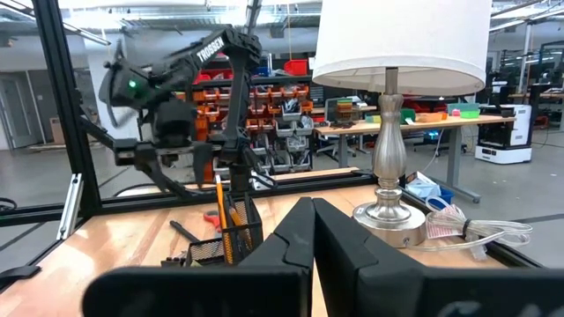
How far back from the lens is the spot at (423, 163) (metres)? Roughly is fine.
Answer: 3.8
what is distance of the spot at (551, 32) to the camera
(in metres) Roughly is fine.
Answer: 4.5
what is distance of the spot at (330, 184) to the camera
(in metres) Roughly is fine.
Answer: 0.8
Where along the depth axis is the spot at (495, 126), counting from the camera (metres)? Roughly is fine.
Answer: 3.6
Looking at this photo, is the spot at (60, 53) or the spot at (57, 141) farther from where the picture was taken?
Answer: spot at (57, 141)
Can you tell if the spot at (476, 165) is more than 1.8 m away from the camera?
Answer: Yes.
